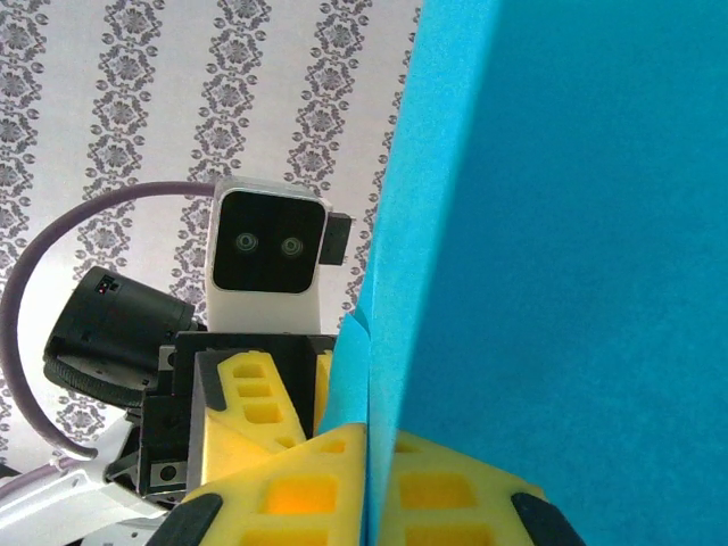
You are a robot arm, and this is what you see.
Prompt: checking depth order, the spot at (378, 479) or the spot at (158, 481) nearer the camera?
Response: spot at (378, 479)

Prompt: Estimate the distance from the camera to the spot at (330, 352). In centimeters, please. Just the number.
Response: 17.8

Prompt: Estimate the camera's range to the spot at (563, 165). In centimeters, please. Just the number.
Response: 9.9

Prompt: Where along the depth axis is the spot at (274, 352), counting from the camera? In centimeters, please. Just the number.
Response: 18.5

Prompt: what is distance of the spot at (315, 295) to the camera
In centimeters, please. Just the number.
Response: 20.2

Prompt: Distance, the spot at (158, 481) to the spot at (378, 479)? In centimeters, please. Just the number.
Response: 14.6

